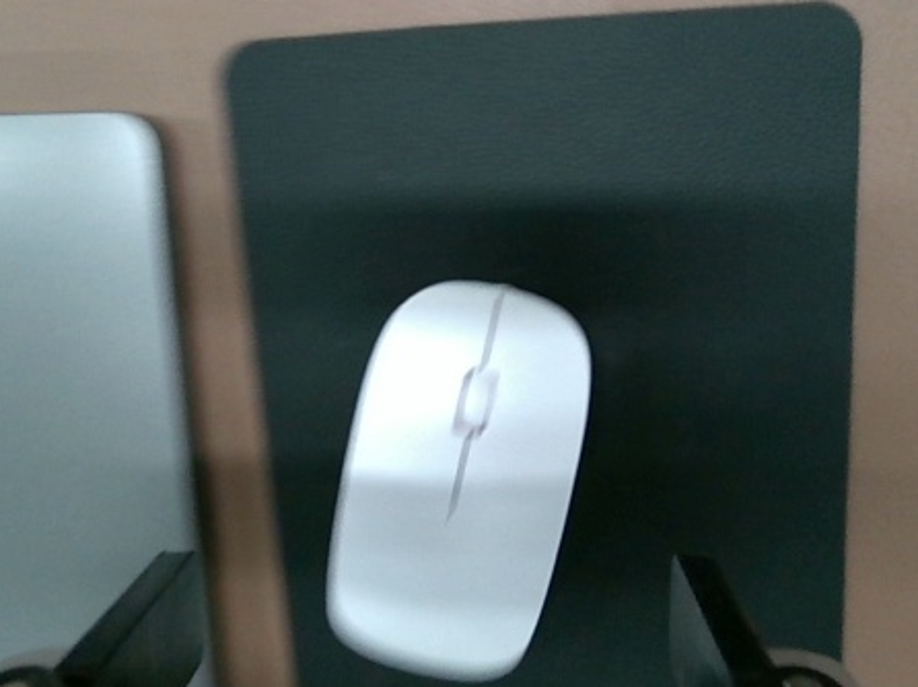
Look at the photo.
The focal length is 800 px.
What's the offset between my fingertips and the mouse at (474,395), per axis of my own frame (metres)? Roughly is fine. Shift 0.01 m to the right, 0.02 m up and 0.05 m forward.
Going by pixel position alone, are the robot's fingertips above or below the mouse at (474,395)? The robot's fingertips appear below the mouse at (474,395) in the picture.
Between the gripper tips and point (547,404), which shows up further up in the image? Point (547,404) is further up in the image.
